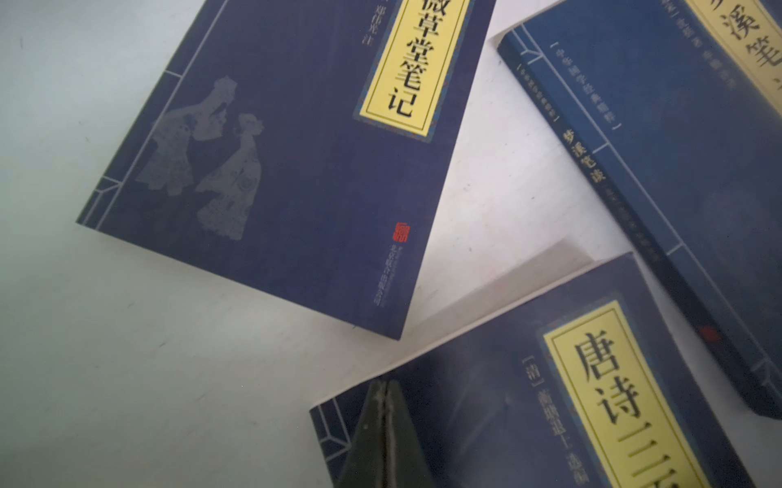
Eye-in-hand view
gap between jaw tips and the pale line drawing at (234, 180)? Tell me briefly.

Straight-line range from the fingertips to the pale line drawing at (234, 180): 9.6 cm.

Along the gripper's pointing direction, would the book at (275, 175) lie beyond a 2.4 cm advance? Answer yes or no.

yes

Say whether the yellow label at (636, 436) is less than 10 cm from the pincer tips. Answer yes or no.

yes

